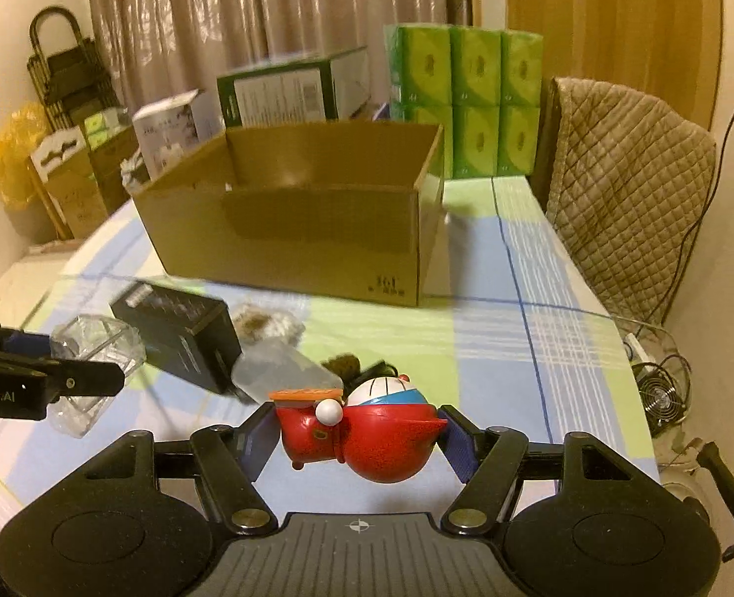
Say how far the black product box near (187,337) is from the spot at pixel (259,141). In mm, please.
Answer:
I get 359 millimetres.
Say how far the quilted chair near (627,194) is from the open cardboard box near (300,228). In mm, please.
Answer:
I get 659 millimetres.
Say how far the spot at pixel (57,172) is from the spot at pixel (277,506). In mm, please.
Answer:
I get 1488 millimetres.
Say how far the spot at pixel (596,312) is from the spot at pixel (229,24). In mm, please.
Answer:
I get 1750 millimetres.
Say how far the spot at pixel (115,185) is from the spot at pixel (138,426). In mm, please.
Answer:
I get 1241 millimetres.
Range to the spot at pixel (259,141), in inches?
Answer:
20.0 inches.
